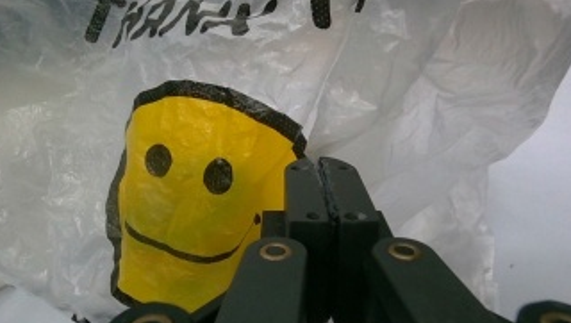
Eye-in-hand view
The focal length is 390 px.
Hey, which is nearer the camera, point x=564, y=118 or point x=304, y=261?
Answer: point x=304, y=261
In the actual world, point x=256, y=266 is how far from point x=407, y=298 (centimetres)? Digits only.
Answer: 2.6
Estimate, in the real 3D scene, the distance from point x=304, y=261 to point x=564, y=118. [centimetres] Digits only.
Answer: 27.4
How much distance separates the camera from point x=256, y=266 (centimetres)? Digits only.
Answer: 6.8
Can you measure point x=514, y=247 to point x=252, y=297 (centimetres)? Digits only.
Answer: 18.9
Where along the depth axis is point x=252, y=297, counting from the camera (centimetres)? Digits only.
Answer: 6.0
